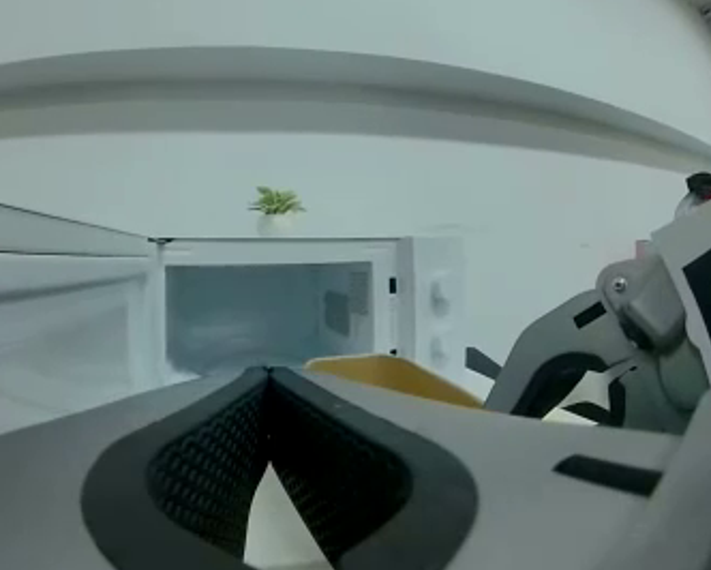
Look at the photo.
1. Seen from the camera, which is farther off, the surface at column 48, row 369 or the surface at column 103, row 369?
The surface at column 103, row 369.
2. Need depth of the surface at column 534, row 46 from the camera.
Around 35.2 in.
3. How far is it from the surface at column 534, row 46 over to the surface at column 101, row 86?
Around 54.7 in.
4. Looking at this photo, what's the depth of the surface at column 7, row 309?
Around 3.8 in.
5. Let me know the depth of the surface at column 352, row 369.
Around 11.6 in.
